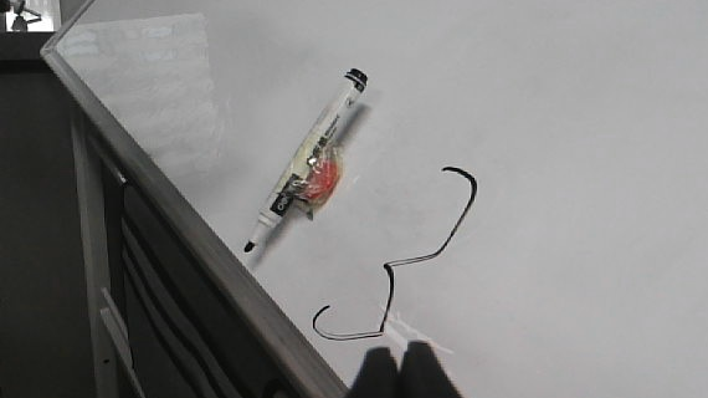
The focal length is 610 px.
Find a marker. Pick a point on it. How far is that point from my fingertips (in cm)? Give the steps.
Where the fingertips would meet: at (405, 390), depth: about 11.7 cm
Marker: at (293, 178), depth: about 38.9 cm
Forward = object depth - fingertip depth = 38.9 - 11.7 = 27.2 cm
Right of the fingertips: about -7.0 cm
Down from the fingertips: about -6.1 cm
Distance = sqrt(forward^2 + right^2 + down^2) = sqrt(27.2^2 + (-7.0)^2 + (-6.1)^2) = 28.7 cm
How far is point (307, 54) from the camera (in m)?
0.493
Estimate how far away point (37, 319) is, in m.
1.054
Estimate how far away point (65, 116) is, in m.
0.941
